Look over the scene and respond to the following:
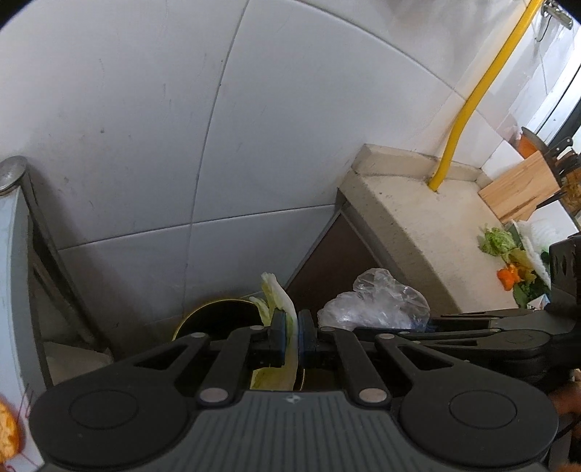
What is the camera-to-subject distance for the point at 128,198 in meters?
0.21

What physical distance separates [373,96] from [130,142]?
24.7 centimetres

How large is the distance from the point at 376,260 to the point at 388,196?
91 millimetres

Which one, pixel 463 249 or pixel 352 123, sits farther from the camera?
pixel 463 249

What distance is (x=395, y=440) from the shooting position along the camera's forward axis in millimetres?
43

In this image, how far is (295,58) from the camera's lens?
0.18m

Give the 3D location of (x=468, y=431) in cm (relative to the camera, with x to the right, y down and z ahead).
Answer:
(3.8, 3.9, 4.0)

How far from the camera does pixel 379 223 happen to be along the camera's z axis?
0.33 metres

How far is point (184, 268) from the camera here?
346mm

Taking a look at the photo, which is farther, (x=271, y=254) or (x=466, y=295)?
(x=271, y=254)

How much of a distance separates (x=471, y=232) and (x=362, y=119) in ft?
0.94

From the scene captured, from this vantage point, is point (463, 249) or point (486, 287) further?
point (463, 249)

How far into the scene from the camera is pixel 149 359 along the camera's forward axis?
0.07 m

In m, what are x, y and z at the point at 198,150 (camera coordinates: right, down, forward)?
(-0.082, -0.089, 0.216)

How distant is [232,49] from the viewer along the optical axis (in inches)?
6.01

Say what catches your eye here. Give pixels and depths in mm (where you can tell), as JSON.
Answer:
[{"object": "yellow pipe", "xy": [468, 105], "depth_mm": 325}, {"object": "wooden board", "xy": [519, 192], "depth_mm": 477}, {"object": "pale green cabbage leaf", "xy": [280, 301]}]

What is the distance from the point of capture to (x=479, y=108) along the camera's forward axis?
0.36 meters

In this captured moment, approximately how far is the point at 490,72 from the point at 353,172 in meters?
0.30
